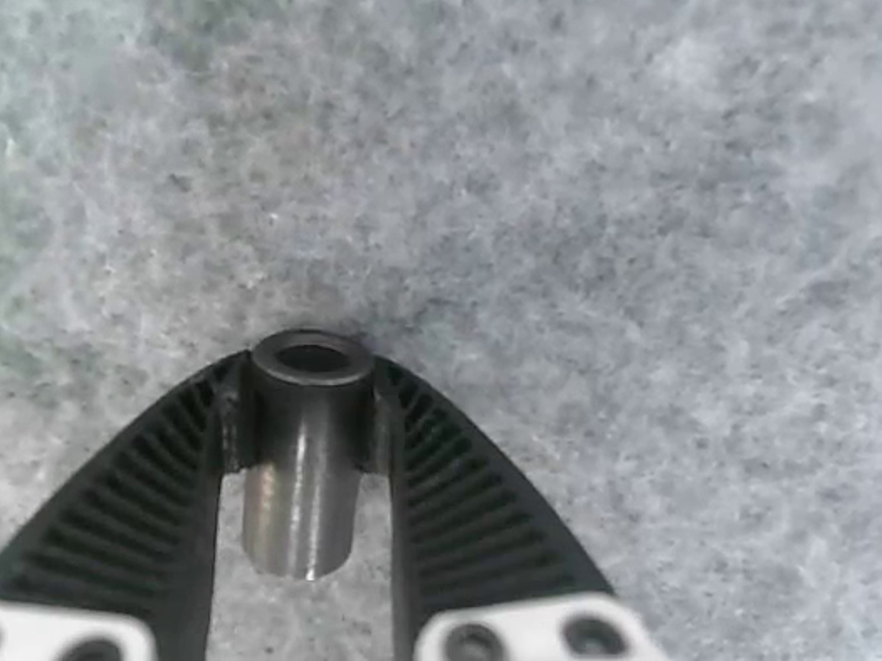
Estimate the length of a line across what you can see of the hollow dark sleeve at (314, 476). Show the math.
Actual span ≈ 3.8 cm
Endpoints: (304, 331), (321, 576)
Span in pixels = √((321 - 304)² + (576 - 331)²) = 246 px
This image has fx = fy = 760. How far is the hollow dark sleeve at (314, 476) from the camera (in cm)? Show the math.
Distance from the camera = focal length · actual span / span in pixels = 760 · 3.8 / 246 = 11.7 cm
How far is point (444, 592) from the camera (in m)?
0.08
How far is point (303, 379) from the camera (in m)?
0.11
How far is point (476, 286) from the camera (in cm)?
11.9
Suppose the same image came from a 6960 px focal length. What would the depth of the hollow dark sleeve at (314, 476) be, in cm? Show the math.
Distance from the camera = focal length · actual span / span in pixels = 6960 · 3.8 / 246 = 107.5 cm
